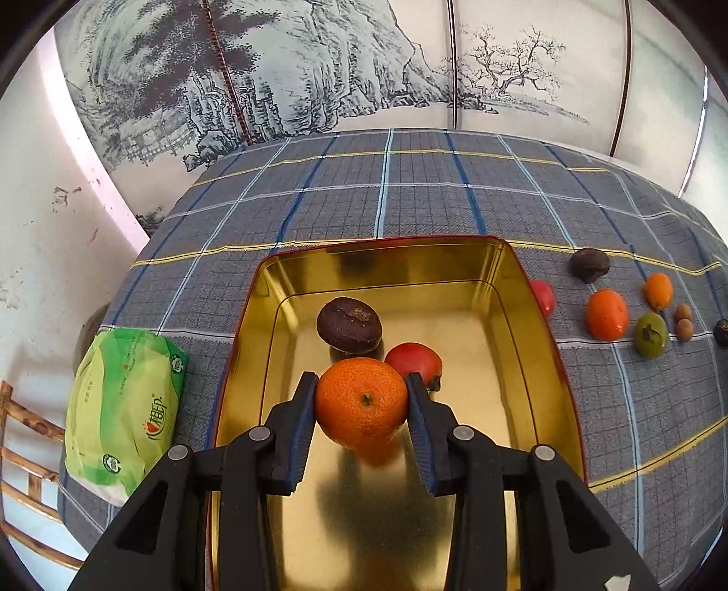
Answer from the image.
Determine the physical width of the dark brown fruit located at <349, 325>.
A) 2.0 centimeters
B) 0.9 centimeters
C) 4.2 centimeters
C) 4.2 centimeters
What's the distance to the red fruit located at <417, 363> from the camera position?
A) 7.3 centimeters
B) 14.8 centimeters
B) 14.8 centimeters
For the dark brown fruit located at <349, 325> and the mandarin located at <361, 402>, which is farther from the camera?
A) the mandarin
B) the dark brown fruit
B) the dark brown fruit
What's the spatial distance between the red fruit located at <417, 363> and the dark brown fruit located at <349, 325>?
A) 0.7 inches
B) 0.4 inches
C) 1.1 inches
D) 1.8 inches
D) 1.8 inches
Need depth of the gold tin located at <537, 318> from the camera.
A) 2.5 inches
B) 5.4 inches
B) 5.4 inches
